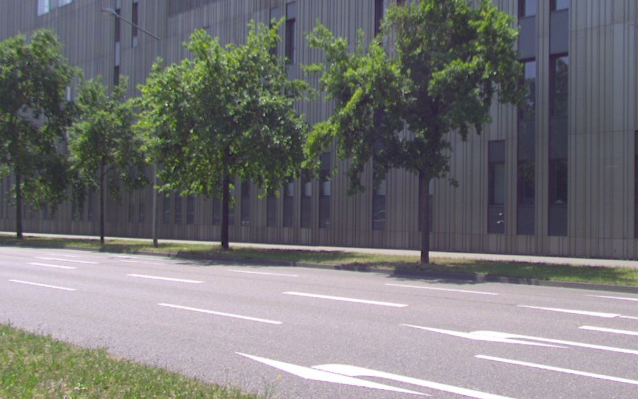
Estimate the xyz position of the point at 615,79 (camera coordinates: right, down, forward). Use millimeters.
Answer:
(10458, -4094, 22526)

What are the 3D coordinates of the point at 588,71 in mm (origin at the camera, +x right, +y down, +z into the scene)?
(9784, -4512, 23245)

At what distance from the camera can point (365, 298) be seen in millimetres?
12518

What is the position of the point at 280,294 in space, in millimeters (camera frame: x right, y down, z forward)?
(-735, 1810, 13088)

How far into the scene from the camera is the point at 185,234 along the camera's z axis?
134ft

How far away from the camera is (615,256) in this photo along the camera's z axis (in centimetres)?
2238

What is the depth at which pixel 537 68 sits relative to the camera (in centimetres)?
2460

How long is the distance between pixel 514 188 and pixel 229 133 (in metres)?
11.1

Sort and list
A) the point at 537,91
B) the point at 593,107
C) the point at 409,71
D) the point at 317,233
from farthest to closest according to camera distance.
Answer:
1. the point at 317,233
2. the point at 537,91
3. the point at 593,107
4. the point at 409,71

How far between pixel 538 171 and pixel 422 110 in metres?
7.47

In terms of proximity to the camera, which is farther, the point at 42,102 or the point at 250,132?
the point at 42,102

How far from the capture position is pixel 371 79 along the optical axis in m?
18.6

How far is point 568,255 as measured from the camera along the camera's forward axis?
77.5 ft

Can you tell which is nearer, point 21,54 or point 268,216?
point 268,216

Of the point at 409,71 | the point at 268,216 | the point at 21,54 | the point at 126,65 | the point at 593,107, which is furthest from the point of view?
the point at 126,65

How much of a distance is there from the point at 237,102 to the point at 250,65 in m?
2.26

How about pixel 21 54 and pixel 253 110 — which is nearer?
pixel 253 110

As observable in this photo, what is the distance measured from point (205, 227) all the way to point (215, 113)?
1571cm

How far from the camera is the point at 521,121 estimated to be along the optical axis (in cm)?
2511

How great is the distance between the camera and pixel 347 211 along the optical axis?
3149 centimetres

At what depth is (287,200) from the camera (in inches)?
1363

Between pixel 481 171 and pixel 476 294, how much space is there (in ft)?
44.1

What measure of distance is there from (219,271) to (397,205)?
11.5 m
